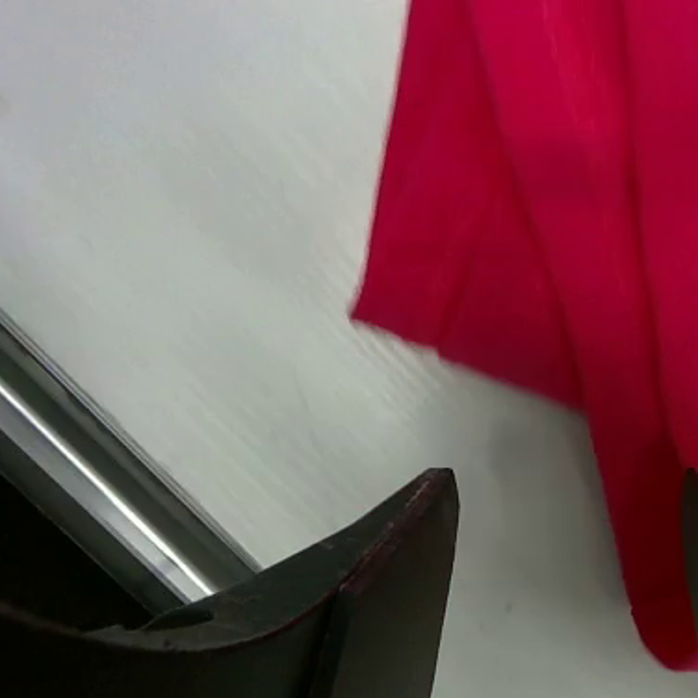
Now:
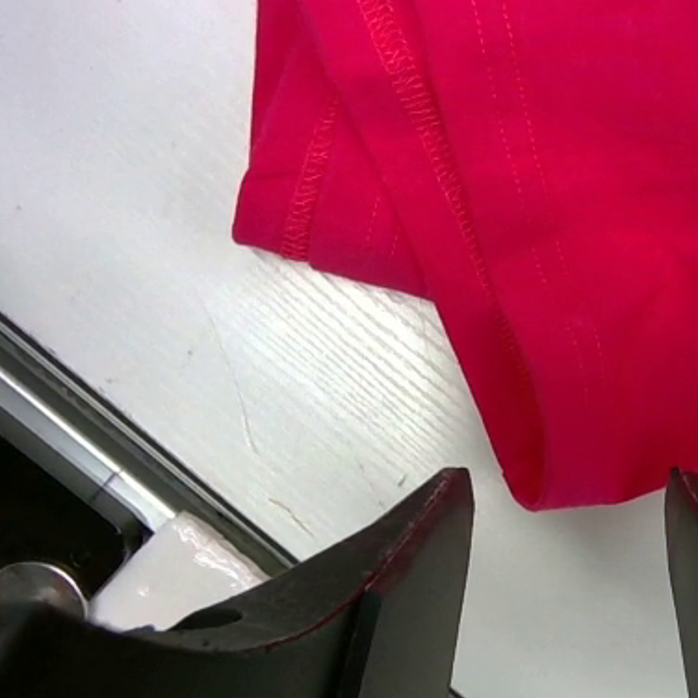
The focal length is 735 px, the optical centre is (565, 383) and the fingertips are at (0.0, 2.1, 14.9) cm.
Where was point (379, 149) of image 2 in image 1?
[551, 228]
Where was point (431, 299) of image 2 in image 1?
[583, 409]
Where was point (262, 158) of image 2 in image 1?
[397, 234]
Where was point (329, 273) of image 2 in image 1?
[463, 367]
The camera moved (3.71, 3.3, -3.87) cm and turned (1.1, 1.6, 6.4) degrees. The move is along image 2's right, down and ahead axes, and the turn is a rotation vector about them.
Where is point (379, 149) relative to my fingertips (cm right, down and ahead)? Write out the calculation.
In image 1: (551, 228)
Lens distortion: small
Corrected for the turn = (551, 228) rotated by (-1.1, -1.6, -6.4) degrees = (514, 246)
Disparity in x = 514 - 379 = 135 px
Pixels from centre = 514 - 565 = -51 px
Depth = (focal length × move right - pixels from centre × move ahead) / disparity = (735 × 3.71 - (-51) × (-3.87)) / 135 = (2726.85 - 197.37) / 135 = 2529.48 / 135 = 18.7 cm
Right of the camera = (x - centre x) × depth / focal length = (379 - 565) × 18.7 / 735 = -4.7 cm
Down from the camera = (y - centre y) × depth / focal length = (149 - 383) × 18.7 / 735 = -6.0 cm
Offset = (right, down, depth) - fingertips = (-4.7, -6.0, 18.7) - (0.0, 2.1, 14.9) = (-4.7, -8.1, 3.8) cm
If I closed now, would that point be between the fingertips? no
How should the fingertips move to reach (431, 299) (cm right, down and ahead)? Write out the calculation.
In image 1: (583, 409)
Lens distortion: small
Corrected for the turn = (583, 409) rotated by (-1.1, -1.6, -6.4) degrees = (566, 422)
Disparity in x = 566 - 431 = 135 px
Pixels from centre = 566 - 565 = 1 px
Depth = (focal length × move right - pixels from centre × move ahead) / disparity = (735 × 3.71 - 1 × (-3.87)) / 135 = (2726.85 - (-3.87)) / 135 = 2730.72 / 135 = 20.2 cm
Right of the camera = (x - centre x) × depth / focal length = (431 - 565) × 20.2 / 735 = -3.7 cm
Down from the camera = (y - centre y) × depth / focal length = (299 - 383) × 20.2 / 735 = -2.3 cm
Offset = (right, down, depth) - fingertips = (-3.7, -2.3, 20.2) - (0.0, 2.1, 14.9) = (-3.7, -4.4, 5.3) cm
If I closed now, would that point be between the fingertips? no
